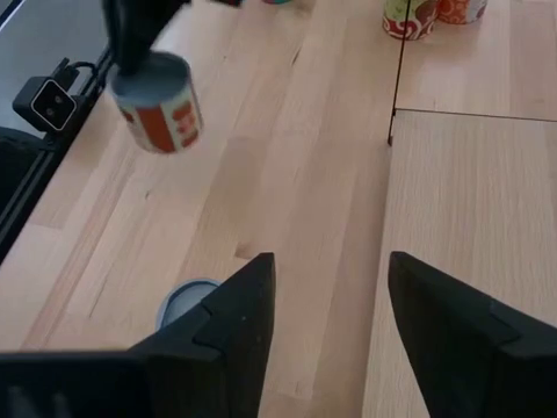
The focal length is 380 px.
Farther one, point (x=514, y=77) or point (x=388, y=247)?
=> point (x=514, y=77)
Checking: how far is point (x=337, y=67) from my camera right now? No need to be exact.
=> 425 millimeters
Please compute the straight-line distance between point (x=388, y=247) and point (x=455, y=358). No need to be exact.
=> 204 millimeters
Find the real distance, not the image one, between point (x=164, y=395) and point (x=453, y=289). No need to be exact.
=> 62 millimeters
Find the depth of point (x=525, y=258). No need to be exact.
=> 246 millimeters
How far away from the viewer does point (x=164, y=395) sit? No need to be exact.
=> 38 millimeters
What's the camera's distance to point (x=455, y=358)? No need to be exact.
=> 69 millimeters
